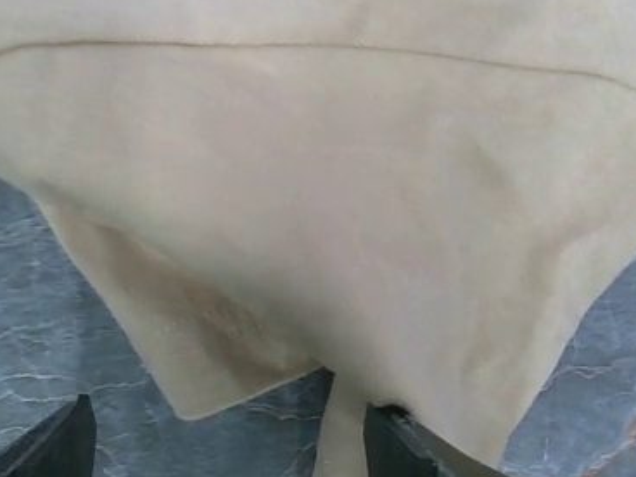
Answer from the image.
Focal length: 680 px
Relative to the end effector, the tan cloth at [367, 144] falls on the right.
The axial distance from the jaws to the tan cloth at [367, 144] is 6.5 cm.
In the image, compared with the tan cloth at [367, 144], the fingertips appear lower.
